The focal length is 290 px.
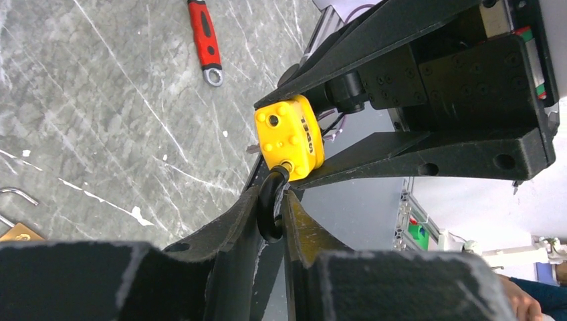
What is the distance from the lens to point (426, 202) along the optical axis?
6.031 ft

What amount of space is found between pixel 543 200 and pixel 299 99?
1869 millimetres

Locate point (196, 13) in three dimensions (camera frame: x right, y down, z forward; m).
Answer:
(-0.131, -0.226, 0.434)

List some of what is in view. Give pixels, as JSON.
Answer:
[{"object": "brass padlock", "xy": [13, 233]}]

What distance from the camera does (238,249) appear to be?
80mm

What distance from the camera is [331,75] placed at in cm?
14.8

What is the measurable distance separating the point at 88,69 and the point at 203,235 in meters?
0.355

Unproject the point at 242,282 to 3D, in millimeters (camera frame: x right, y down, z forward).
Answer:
(-12, 37, 88)

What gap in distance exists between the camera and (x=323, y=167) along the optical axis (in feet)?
0.589

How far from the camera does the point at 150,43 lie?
0.396 m

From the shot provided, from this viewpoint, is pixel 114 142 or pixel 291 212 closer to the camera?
pixel 291 212

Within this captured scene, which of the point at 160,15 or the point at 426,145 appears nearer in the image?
the point at 426,145

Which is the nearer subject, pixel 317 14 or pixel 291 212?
pixel 291 212

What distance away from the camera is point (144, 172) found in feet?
1.216

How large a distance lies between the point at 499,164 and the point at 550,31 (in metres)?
0.056

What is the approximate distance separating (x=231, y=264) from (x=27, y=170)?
0.335 m

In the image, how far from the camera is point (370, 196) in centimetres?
74.9

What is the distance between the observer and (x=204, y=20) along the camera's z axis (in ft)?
1.449
